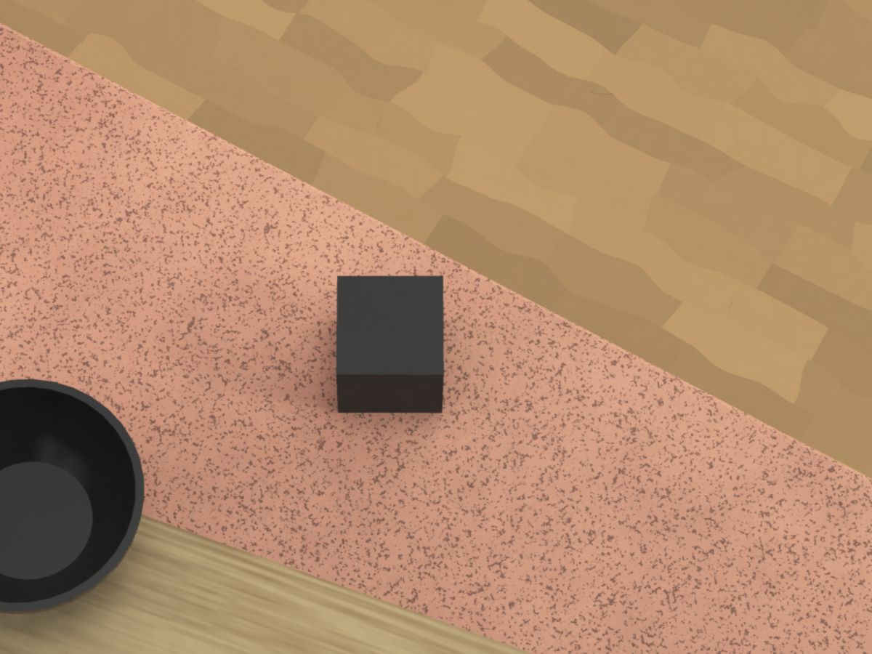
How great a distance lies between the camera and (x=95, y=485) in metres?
1.066

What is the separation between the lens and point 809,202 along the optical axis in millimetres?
2071

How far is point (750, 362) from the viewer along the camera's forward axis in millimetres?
2026

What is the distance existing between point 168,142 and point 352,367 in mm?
131

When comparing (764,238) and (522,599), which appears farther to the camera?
(764,238)

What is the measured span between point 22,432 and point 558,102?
1073 mm

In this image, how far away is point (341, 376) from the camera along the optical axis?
1.052 meters

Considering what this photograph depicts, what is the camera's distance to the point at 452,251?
80.85 inches

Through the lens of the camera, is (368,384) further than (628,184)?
No

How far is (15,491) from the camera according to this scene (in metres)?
1.068

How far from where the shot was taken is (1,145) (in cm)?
112.4

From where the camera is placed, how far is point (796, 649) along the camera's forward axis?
105.4 centimetres

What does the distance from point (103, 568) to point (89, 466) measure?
2.06 inches

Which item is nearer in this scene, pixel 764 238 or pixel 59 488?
pixel 59 488

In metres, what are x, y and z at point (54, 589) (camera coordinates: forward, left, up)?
(1.048, 0.133, -0.091)

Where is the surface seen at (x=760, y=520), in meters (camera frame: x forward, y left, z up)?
(1.072, -0.115, -0.069)

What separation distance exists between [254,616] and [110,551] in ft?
0.181
